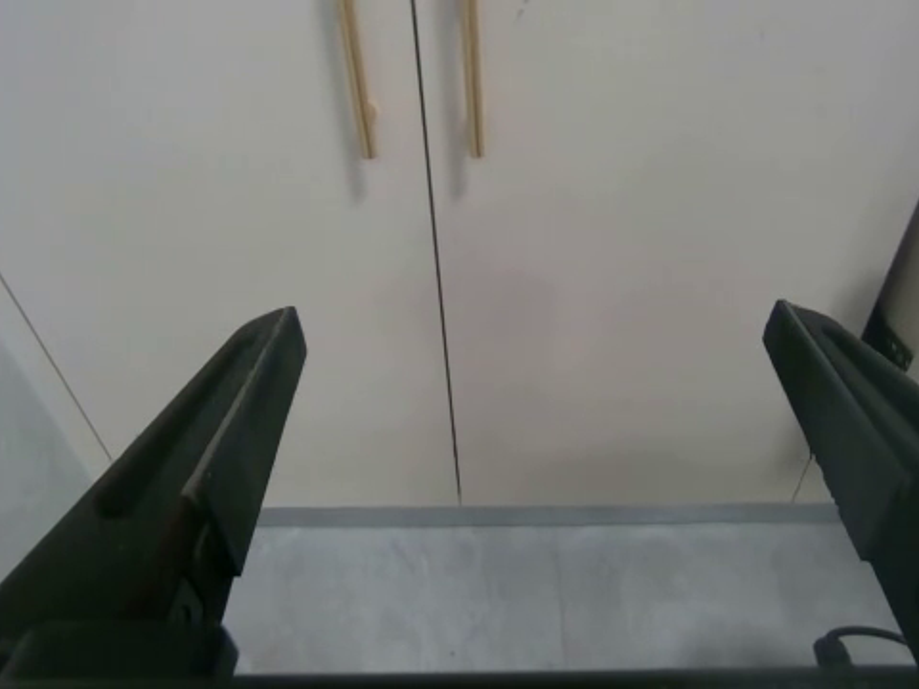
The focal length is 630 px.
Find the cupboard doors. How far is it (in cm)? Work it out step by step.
Position in the image: (650, 249)
Endpoints: (441, 252), (893, 252)
Size in the image = 893 - 441 = 452 px
True size: about 40.1 cm
Distance from the camera = focal length * true size / size in the image = 630 * 40.1 / 452 = 55.9 cm
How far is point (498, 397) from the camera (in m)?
0.651
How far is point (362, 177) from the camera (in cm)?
49.9
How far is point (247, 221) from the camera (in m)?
0.521
